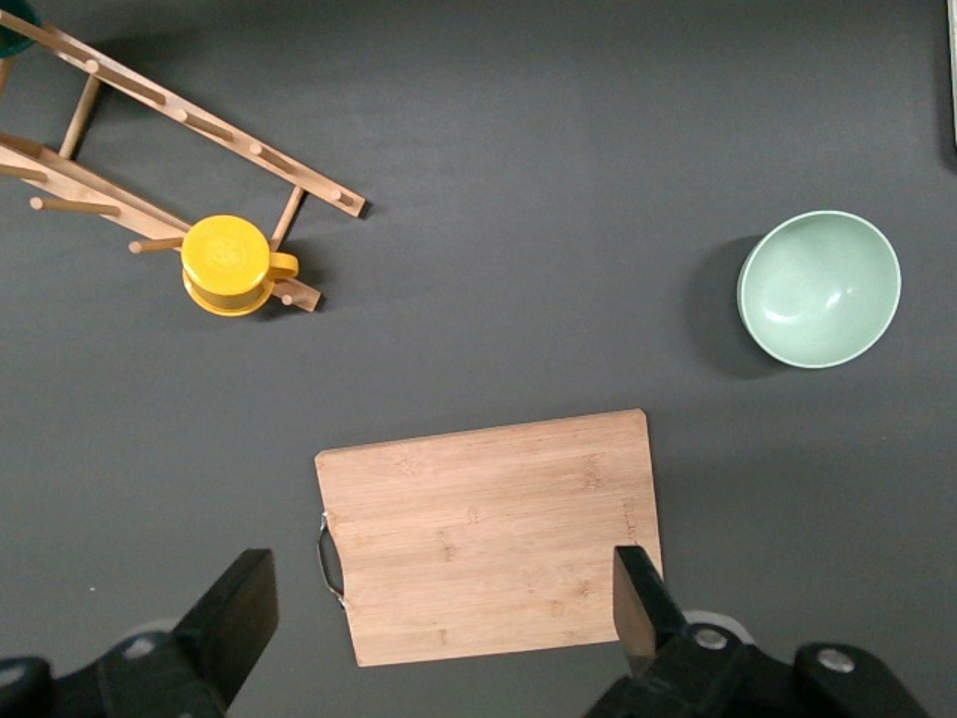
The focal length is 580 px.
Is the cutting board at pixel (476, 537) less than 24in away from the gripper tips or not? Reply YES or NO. YES.
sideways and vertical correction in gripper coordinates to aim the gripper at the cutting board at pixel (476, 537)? Right 0.1in; down 5.9in.
